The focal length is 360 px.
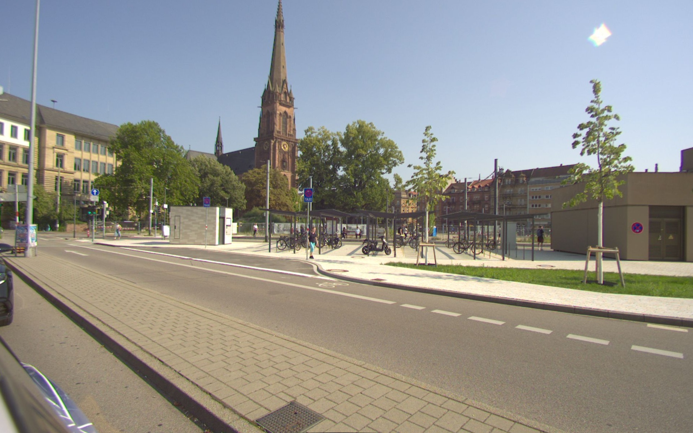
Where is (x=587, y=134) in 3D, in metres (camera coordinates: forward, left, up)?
(10.77, -7.35, 2.35)

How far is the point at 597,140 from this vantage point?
10983 millimetres

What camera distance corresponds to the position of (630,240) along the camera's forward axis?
18.8 m

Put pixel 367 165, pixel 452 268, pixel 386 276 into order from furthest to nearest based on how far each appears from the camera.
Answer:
1. pixel 367 165
2. pixel 452 268
3. pixel 386 276

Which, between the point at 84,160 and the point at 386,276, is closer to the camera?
the point at 386,276

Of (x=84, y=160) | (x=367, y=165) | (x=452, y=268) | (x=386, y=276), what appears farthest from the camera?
(x=84, y=160)

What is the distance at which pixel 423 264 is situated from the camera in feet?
56.4

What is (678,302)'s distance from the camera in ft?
24.8

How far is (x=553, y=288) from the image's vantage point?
9382mm

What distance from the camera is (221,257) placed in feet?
58.9

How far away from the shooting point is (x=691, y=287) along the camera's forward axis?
35.8 feet

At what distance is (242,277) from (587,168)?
10400mm

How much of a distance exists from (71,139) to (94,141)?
5182 millimetres

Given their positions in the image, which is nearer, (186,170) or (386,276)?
(386,276)

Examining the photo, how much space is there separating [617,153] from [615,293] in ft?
12.7

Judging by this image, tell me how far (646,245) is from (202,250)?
81.0 feet

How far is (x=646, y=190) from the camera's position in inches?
735

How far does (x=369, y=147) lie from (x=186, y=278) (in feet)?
177

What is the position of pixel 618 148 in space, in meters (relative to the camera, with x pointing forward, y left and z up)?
(10.57, -8.14, 1.92)

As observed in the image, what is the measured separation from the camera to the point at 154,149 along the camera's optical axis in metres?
68.7

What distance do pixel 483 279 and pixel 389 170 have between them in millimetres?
55003

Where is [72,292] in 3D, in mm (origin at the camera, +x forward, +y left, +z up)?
(7113, 5304, -1480)

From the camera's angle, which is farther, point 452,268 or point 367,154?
point 367,154
